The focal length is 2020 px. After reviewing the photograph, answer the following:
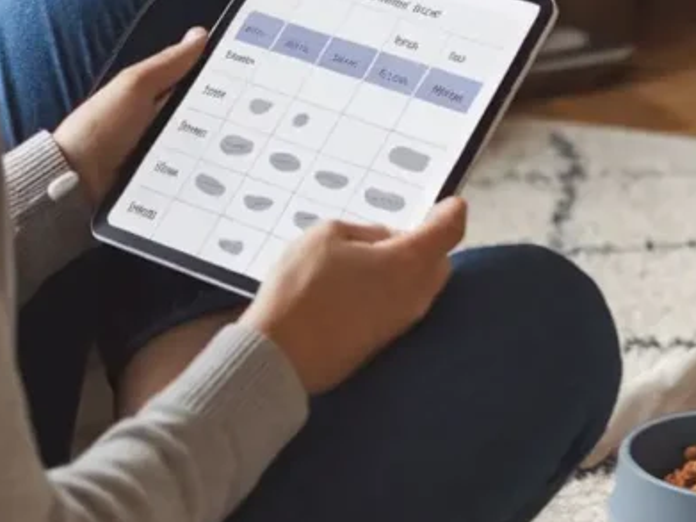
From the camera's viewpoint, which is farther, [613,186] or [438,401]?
[613,186]

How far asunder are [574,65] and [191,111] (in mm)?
1883

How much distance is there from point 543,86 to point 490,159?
0.38 metres

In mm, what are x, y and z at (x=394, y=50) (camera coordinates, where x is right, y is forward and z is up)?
(30, 1313, 136)

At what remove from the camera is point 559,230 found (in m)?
2.49

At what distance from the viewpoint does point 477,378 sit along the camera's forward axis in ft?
3.63

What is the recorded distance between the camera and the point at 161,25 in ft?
4.85

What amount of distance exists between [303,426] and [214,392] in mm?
96

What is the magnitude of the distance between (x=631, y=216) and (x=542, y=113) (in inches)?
21.4

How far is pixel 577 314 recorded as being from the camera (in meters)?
1.16

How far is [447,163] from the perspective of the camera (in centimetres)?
123

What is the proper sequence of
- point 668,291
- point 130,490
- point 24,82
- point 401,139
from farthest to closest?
point 668,291 > point 24,82 > point 401,139 > point 130,490

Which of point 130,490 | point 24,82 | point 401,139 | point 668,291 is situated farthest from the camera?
point 668,291

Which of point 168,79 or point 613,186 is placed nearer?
point 168,79

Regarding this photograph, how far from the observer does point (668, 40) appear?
3.45 meters

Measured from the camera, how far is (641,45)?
3431 millimetres

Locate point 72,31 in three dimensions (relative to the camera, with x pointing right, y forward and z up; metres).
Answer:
(-0.20, 1.47, 0.16)

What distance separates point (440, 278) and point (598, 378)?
13cm

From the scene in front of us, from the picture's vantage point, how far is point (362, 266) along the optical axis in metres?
1.06

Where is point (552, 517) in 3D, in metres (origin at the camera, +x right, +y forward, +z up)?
(0.18, 1.77, -0.22)

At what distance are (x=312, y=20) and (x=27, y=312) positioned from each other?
0.27m

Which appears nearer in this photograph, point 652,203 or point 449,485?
point 449,485

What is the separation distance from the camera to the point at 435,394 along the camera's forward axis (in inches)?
43.1
